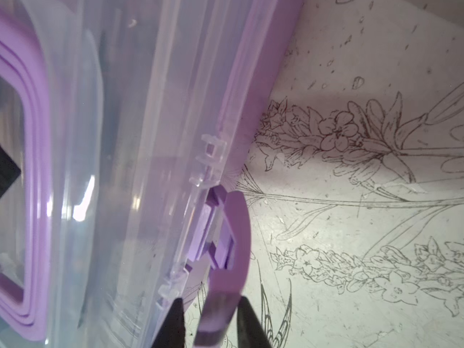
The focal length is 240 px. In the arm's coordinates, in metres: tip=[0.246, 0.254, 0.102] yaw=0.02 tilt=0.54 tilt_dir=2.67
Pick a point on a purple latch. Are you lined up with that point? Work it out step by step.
Purple latch: pixel (228, 255)
Going straight down, the gripper lands at: (210, 312)
Error right in the picture ~ 0.002 m
Error up in the picture ~ 0.018 m
Picture right, in the arm's axes = (cos(yaw), sin(yaw)) = (cos(0.02), sin(0.02)) = (1.000, 0.020)
Picture up, in the arm's axes = (-sin(yaw), cos(yaw)) = (-0.020, 1.000)
Move = error right * picture right + error up * picture up = 0.002 * (1.000, 0.020) + 0.018 * (-0.020, 1.000) = (0.002, 0.018) m
New position = tip + move = (0.246, 0.254) + (0.002, 0.018) = (0.248, 0.272) m
Length of the move = sqrt(0.002**2 + 0.018**2) = 0.018 m
Lined up (within 0.02 m)? 0.018 < 0.02, so yes
